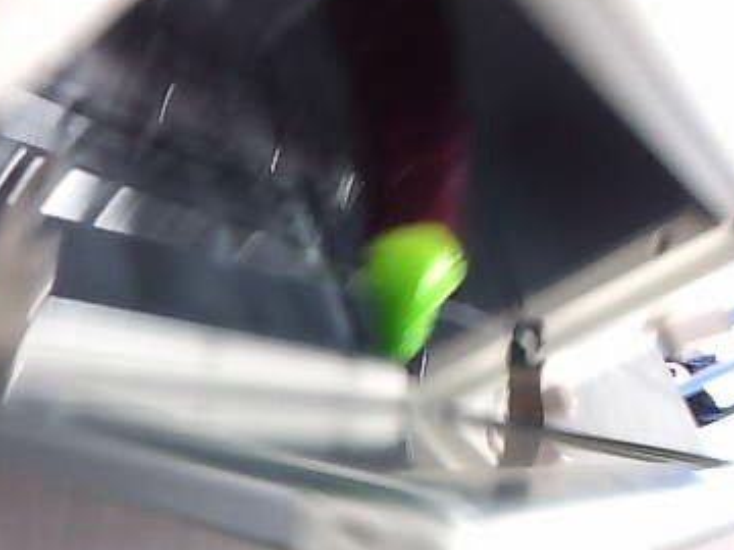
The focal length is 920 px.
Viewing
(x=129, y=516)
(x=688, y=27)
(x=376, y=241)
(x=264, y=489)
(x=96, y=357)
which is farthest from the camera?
(x=129, y=516)

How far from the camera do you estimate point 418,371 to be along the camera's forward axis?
39.6 cm

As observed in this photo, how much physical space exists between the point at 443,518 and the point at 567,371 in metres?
0.322

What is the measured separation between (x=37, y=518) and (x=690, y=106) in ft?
0.686

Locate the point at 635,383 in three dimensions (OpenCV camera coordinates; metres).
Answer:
(0.274, 0.111, 0.935)

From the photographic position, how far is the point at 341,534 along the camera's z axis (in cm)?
9.7

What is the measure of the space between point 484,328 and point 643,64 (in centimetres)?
20.8

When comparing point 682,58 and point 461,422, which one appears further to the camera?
point 461,422

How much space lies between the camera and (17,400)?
0.688 feet

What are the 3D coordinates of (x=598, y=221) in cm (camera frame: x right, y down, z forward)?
(9.0, -2.1, 36.1)

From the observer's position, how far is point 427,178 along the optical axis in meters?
0.259

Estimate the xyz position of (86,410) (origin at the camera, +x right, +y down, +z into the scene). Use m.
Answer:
(-0.069, 0.033, 0.226)

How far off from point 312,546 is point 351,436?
254 mm

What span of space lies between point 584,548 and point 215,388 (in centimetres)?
18.2

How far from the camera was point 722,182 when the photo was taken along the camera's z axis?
0.915ft

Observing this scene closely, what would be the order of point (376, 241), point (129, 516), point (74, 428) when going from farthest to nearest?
1. point (129, 516)
2. point (376, 241)
3. point (74, 428)

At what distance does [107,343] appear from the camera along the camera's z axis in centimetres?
24.1

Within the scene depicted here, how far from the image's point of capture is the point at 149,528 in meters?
0.301

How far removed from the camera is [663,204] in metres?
0.354

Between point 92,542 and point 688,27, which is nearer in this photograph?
point 688,27

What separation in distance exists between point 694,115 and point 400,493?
0.155m

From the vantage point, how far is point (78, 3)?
0.424 feet

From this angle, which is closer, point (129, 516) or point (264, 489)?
point (264, 489)
